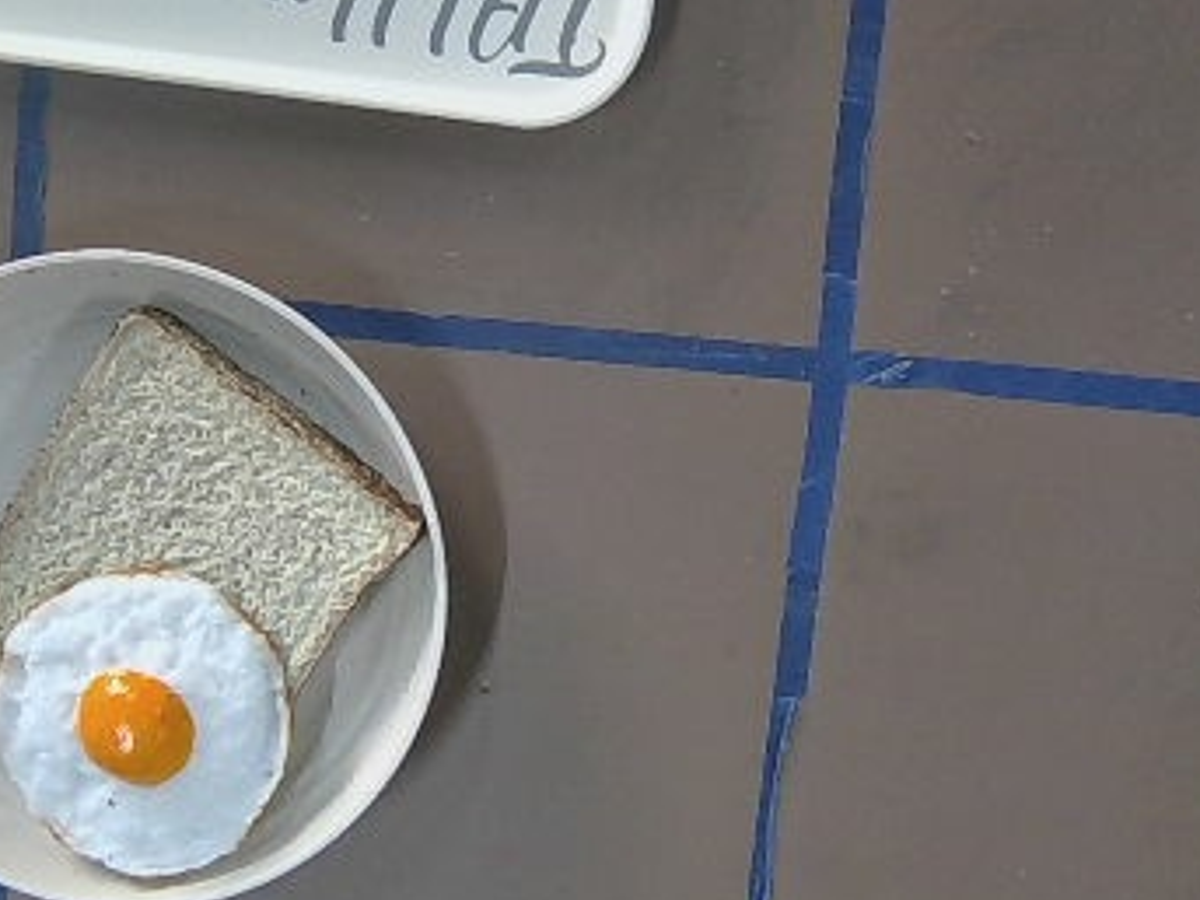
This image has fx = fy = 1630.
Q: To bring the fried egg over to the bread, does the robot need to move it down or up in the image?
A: Up
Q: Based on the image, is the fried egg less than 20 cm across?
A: Yes
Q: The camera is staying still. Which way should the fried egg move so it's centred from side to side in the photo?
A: Right
